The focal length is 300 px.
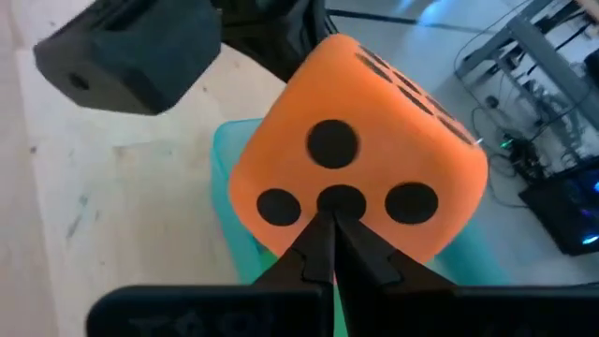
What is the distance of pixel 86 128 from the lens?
22.3 centimetres

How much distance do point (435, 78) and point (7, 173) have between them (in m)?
2.325

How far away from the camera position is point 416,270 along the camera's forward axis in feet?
0.207

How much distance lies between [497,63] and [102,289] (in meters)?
2.655

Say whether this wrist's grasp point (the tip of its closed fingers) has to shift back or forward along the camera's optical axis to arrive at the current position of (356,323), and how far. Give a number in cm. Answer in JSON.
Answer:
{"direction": "back", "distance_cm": 3.4}

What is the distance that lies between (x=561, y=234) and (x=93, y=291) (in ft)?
7.595

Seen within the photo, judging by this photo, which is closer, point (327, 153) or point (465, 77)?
point (327, 153)

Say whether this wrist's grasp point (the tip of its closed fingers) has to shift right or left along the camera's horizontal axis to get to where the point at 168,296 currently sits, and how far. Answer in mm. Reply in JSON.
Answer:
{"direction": "left", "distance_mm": 26}

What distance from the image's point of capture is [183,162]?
0.792 ft

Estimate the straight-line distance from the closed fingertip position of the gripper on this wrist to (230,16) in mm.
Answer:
86

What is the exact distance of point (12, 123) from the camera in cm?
20.5

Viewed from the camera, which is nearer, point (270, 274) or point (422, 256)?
point (270, 274)

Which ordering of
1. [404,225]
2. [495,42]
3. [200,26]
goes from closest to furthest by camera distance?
[200,26] → [404,225] → [495,42]

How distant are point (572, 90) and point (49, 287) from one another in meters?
2.485

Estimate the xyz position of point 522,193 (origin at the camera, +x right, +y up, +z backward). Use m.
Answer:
(1.370, -0.151, -1.851)

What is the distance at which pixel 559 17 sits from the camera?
192.6cm

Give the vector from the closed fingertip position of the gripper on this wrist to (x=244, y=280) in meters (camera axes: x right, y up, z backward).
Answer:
(-0.050, -0.060, -0.105)

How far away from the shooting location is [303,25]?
5.09 inches

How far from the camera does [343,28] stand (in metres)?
1.959

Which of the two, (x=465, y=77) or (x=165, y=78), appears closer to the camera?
(x=165, y=78)

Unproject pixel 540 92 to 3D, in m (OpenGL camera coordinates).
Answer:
(1.699, 0.542, -2.123)

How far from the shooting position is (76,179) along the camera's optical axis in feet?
0.671

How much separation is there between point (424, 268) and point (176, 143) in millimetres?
226

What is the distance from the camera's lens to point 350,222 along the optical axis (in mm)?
92

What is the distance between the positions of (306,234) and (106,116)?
0.222 metres

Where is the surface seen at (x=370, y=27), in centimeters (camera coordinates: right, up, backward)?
(48.3, 98.2, -209.7)

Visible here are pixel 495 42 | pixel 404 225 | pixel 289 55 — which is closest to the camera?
pixel 404 225
